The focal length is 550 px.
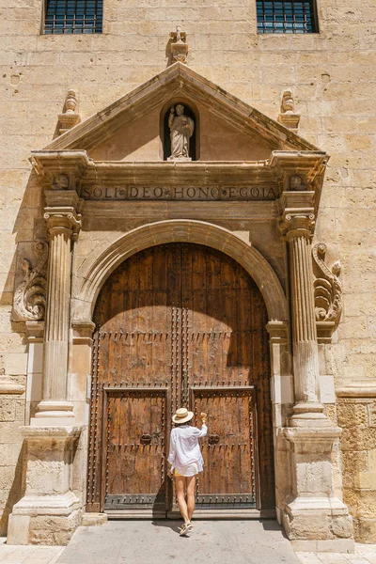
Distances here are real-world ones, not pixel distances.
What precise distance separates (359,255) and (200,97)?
3.01 m

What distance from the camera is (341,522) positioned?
19.3 feet

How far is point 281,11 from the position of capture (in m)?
8.55

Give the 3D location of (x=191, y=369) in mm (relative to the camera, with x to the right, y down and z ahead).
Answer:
(42, 1126, 7059)

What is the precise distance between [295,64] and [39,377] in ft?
18.4

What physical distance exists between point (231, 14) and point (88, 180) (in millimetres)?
3387

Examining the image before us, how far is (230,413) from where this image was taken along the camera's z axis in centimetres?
694

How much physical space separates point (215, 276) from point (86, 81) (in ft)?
11.1

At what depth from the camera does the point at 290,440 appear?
617 cm

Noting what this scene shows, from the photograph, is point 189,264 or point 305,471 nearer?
point 305,471

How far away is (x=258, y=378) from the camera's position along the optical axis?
704 centimetres

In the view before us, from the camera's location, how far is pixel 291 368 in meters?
6.76

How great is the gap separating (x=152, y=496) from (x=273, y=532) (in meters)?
1.51

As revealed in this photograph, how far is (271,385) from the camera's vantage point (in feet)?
22.8

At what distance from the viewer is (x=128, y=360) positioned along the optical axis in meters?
7.08

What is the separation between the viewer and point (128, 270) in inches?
291

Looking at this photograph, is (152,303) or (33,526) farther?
(152,303)

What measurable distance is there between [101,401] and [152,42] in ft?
16.9

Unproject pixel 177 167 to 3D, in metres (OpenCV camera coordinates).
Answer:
(-0.14, -1.49, 7.17)

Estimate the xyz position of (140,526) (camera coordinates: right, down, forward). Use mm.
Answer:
(-551, 2843, 6395)
